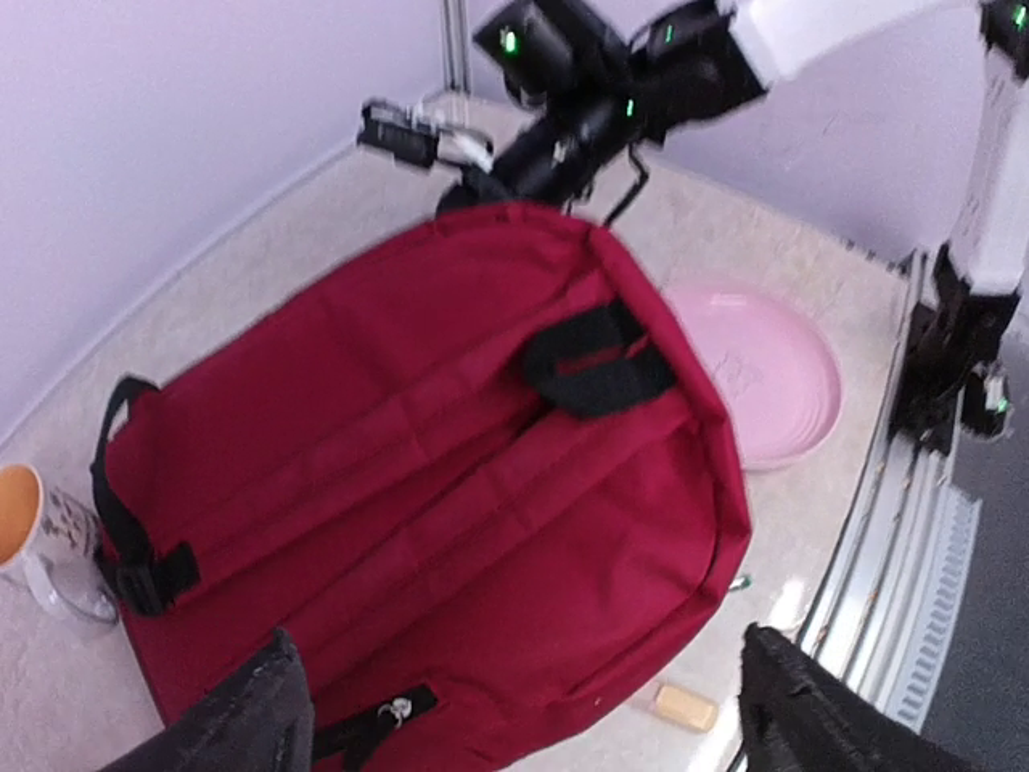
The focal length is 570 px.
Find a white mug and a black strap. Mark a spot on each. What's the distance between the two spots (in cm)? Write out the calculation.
White mug: pixel (49, 531), depth ≈ 28.4 cm
Black strap: pixel (619, 385), depth ≈ 26.6 cm
Offset across the image ≈ 37.7 cm
Depth offset = 28.4 - 26.6 = 1.8 cm
Total distance = √(offset across the image² + depth offset²) = √(37.7² + 1.8²) = 37.7 cm
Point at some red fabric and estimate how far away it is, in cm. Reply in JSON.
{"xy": [377, 494], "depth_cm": 27.6}
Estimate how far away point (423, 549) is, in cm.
25.8
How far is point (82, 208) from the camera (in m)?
0.450
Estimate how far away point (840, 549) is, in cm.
38.3
